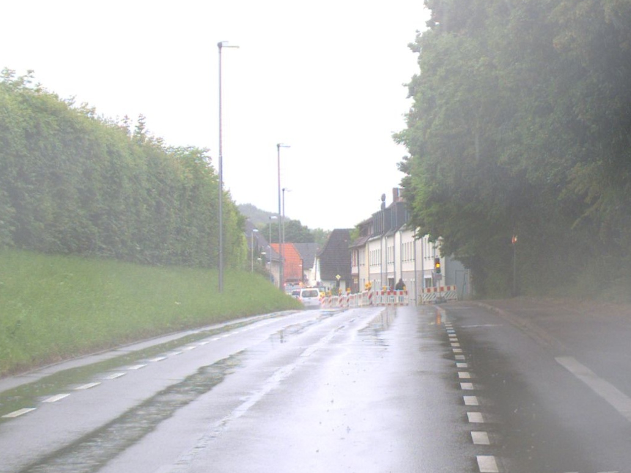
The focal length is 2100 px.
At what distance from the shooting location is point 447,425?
56.4ft

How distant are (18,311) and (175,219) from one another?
125 ft

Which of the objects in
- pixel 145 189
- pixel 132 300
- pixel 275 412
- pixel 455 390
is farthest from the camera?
pixel 145 189

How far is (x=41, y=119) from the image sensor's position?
42.6 meters

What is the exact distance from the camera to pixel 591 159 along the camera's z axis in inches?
1659

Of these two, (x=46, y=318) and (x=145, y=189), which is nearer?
(x=46, y=318)

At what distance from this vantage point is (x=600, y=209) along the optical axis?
170ft

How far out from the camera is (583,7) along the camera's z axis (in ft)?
86.3

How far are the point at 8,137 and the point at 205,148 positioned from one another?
126 ft

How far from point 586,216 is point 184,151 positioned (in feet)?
59.8

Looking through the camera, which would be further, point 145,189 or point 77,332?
point 145,189

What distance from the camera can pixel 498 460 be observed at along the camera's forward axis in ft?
46.8

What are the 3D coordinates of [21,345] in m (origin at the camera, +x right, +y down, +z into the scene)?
(-3.58, 1.32, 25.64)

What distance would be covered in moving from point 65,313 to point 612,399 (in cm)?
1404

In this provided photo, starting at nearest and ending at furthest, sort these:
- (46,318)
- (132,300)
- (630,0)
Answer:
1. (630,0)
2. (46,318)
3. (132,300)

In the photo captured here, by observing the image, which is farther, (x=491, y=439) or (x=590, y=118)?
(x=590, y=118)

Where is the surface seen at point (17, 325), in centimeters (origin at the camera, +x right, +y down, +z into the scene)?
(-391, 116, 2769)

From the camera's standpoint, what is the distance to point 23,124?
41108 millimetres

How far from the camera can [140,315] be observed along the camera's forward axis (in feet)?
120

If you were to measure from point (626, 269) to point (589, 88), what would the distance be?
733 inches

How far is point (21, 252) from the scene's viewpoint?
120ft

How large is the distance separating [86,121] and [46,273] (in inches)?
458

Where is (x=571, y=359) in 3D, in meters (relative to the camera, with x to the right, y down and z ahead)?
(3.25, 1.54, 26.42)
